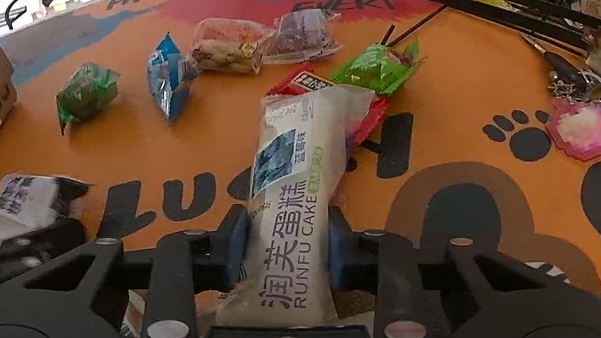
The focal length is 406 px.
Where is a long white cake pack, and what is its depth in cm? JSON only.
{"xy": [293, 161], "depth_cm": 14.2}
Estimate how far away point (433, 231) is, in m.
0.166
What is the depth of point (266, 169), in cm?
14.4
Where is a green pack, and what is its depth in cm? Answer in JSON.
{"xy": [87, 94], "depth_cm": 25.5}
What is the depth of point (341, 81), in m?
0.233
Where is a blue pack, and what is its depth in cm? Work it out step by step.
Location: (168, 80)
Endpoints: (150, 94), (189, 61)
Size in pixels = sqrt((189 - 150)**2 + (94 - 61)**2) = 51 px
Actual size ~ 3.4 cm
Distance = focal length * actual size / size in pixels = 406 * 3.4 / 51 = 27.1 cm
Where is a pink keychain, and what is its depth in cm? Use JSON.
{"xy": [582, 132], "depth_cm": 18.2}
